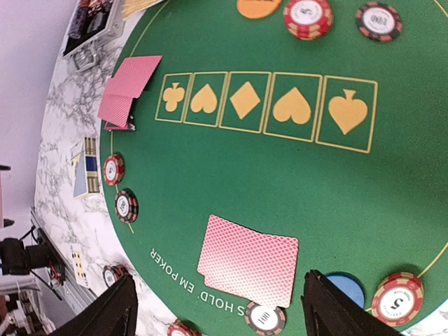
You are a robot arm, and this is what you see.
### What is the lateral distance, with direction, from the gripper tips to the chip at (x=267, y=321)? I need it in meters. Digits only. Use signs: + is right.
0.043

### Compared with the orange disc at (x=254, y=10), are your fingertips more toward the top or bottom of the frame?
bottom

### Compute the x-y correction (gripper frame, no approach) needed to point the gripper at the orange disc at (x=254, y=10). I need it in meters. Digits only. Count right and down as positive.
0.036, -0.138

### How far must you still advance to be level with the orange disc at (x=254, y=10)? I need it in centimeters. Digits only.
19.0

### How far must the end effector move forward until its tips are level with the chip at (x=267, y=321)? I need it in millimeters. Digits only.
42

